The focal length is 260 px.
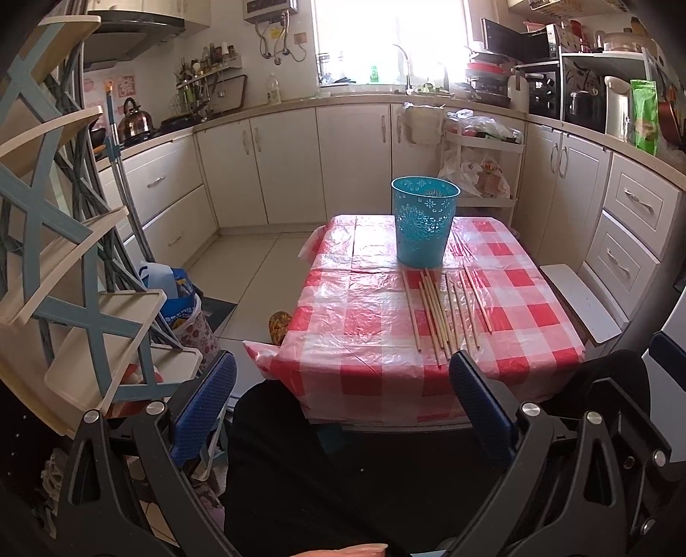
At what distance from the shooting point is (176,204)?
1.180m

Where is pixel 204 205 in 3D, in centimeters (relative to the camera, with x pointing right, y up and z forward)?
(-85.2, 45.4, 144.4)

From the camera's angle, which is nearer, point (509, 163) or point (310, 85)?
point (509, 163)

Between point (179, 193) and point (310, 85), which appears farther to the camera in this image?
point (310, 85)

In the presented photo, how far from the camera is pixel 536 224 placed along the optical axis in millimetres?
1043

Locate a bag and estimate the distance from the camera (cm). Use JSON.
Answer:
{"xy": [176, 295], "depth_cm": 69.6}

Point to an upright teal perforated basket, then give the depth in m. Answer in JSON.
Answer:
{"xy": [424, 226], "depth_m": 0.453}

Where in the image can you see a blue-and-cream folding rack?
[64, 239]

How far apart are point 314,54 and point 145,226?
1514 mm

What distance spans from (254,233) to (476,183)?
4.382ft

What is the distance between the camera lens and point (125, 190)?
586 mm

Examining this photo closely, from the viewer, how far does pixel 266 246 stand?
1.507m

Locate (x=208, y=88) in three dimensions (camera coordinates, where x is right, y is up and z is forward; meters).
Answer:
(-0.956, 1.368, 1.347)

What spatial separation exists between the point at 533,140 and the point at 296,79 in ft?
4.995

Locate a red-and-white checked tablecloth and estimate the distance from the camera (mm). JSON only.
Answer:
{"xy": [368, 325], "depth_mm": 400}

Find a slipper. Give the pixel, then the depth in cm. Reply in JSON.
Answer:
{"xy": [279, 325], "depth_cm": 87.7}

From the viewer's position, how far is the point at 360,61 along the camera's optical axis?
53.70 inches

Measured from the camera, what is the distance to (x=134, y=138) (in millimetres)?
980

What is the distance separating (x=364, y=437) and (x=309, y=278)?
46.7 cm

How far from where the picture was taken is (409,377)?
1.058 feet

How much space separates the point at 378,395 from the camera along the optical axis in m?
0.340

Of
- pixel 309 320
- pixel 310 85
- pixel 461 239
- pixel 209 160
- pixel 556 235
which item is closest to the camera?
pixel 309 320
